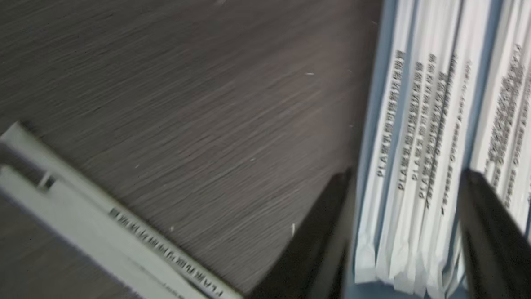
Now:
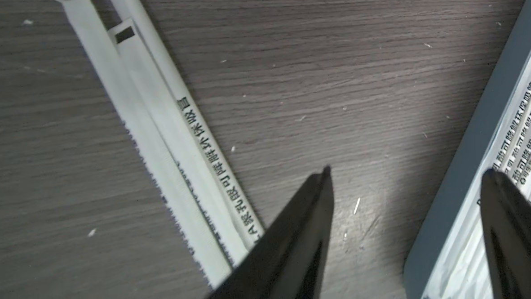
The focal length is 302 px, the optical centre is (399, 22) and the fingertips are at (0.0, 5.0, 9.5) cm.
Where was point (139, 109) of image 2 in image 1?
[83, 232]
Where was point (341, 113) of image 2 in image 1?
[251, 164]
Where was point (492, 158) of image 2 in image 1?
[400, 144]
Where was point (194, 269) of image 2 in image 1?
out of view
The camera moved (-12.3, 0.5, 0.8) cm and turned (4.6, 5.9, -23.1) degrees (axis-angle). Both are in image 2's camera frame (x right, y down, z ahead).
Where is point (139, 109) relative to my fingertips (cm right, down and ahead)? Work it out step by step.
In image 1: (83, 232)
Lens distortion: small
With the camera's turn undone = (83, 232) rotated by (-4.6, -5.9, 23.1) degrees = (-86, 124)
Disparity in x = -86 - 139 = -225 px
Pixels from centre = -86 - 399 = -485 px
Depth = (focal length * move right - pixels from centre * move ahead) / disparity = (302 * (-12.3) - (-485) * 0.8) / (-225) = (-3714.6 - (-388)) / (-225) = -3326.6 / (-225) = 14.8 cm
Right of the camera: about -12.8 cm
Down from the camera: about 4.0 cm
Offset = (right, down, depth) - fingertips = (-12.8, 4.0, 14.8) - (0.0, 5.0, 9.5) = (-12.8, -1.0, 5.3) cm
Would the fingertips close on that exact spot? no
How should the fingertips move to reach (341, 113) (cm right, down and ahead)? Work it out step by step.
In image 1: (251, 164)
Lens distortion: small
With the camera's turn undone = (251, 164) rotated by (-4.6, -5.9, 23.1) degrees = (150, 120)
Disparity in x = 150 - 341 = -191 px
Pixels from centre = 150 - 399 = -249 px
Depth = (focal length * move right - pixels from centre * move ahead) / disparity = (302 * (-12.3) - (-249) * 0.8) / (-191) = (-3714.6 - (-199.2)) / (-191) = -3515.4 / (-191) = 18.4 cm
Right of the camera: about -3.5 cm
Down from the camera: about 5.2 cm
Offset = (right, down, depth) - fingertips = (-3.5, 5.2, 18.4) - (0.0, 5.0, 9.5) = (-3.5, 0.2, 8.9) cm
Would the fingertips close on that exact spot? no
